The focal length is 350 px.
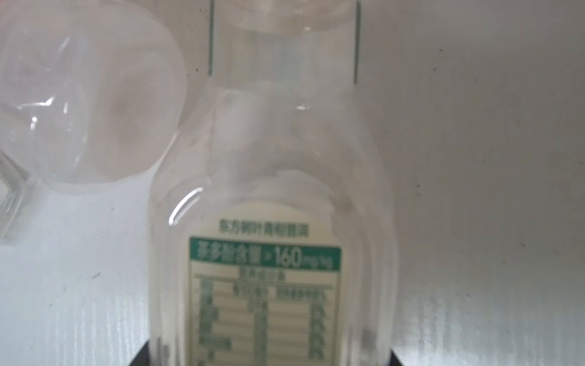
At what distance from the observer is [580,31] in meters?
0.118

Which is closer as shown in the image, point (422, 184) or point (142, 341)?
point (422, 184)

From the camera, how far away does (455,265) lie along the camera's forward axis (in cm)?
13.1

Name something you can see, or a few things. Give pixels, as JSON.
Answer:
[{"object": "clear tea bottle", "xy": [269, 188]}]

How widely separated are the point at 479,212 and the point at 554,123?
3.5cm

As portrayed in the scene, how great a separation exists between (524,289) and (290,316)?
0.324 feet

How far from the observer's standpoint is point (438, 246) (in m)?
0.131

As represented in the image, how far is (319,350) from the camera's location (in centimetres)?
6.8

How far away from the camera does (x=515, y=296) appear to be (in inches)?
5.07

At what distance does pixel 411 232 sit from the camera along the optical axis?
13.2 cm

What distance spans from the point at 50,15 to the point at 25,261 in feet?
0.389

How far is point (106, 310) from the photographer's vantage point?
0.493 feet

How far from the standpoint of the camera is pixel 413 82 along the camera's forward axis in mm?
126

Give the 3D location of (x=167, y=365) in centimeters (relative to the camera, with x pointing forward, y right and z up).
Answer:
(7.3, -2.6, -3.5)

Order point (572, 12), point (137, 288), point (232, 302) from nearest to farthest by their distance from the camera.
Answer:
point (232, 302) → point (572, 12) → point (137, 288)

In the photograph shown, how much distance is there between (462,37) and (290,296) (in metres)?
0.104

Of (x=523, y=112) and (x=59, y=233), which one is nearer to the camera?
(x=523, y=112)

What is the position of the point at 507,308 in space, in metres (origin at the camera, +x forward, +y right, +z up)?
(0.130, 0.072, -0.039)
